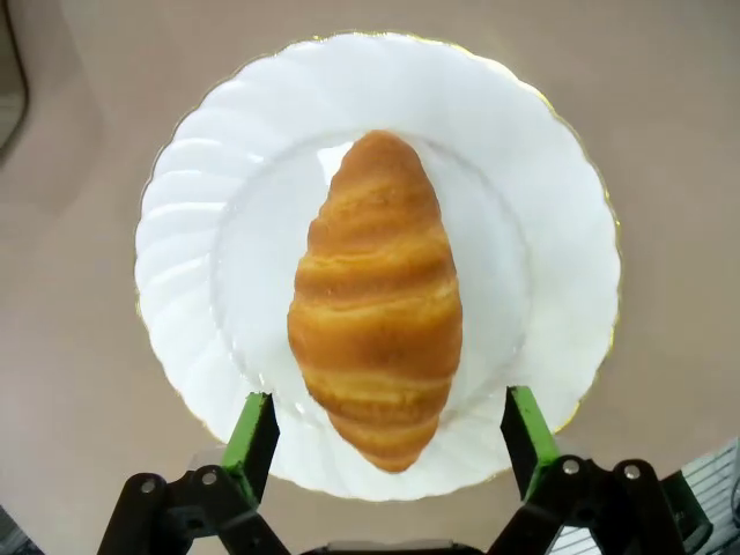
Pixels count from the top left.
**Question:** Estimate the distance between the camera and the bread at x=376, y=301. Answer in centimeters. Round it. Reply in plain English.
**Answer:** It's roughly 14 centimeters from the lens.

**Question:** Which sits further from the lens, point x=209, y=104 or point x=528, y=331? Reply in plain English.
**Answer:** It's point x=528, y=331.

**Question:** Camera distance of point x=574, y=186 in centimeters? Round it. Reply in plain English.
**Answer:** Looks like 15 centimeters.

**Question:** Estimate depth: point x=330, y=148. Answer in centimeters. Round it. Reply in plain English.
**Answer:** The camera is 16 centimeters from point x=330, y=148.

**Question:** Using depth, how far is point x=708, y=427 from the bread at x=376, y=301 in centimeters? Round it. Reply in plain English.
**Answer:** Just about 24 centimeters.

